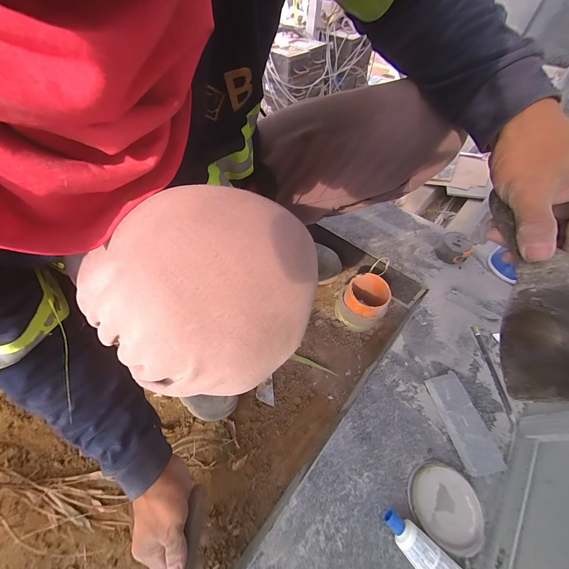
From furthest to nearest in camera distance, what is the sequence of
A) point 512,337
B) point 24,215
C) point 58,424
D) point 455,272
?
point 455,272, point 58,424, point 512,337, point 24,215

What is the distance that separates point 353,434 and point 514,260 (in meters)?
0.307

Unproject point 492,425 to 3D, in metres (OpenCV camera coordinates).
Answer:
(0.324, 0.219, 0.389)

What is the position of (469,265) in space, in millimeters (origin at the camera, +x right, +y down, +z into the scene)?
(428, -43, 579)

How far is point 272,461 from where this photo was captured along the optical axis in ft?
1.438

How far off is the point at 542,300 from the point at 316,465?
328 millimetres

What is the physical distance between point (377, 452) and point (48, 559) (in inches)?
19.73

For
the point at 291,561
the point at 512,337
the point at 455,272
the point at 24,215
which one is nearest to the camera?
the point at 24,215

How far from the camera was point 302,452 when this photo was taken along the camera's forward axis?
17.67 inches

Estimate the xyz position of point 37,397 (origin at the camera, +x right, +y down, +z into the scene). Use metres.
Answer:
(-0.249, 0.114, 0.252)

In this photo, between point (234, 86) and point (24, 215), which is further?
point (234, 86)

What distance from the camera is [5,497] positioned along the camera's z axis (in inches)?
14.79

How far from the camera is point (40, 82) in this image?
0.086 meters

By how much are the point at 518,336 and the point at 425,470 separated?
0.879ft

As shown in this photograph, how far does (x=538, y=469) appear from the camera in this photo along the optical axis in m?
0.321

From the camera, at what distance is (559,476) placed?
0.993ft

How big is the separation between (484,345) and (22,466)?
2.614 ft

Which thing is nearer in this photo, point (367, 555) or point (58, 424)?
point (58, 424)

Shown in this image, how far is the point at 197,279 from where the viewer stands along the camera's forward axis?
109 mm

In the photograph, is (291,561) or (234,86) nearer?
(234,86)

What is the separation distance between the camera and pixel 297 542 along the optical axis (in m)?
0.307

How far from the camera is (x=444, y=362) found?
439 mm

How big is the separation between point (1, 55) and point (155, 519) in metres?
0.405
